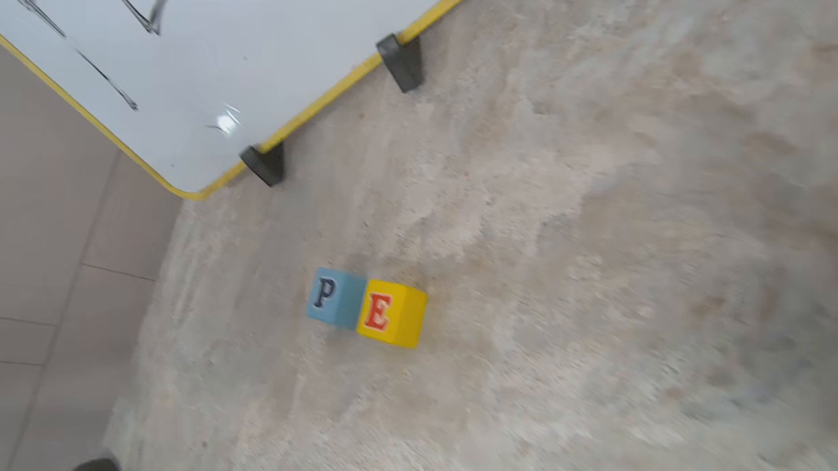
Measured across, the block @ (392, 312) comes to 3.5 centimetres.
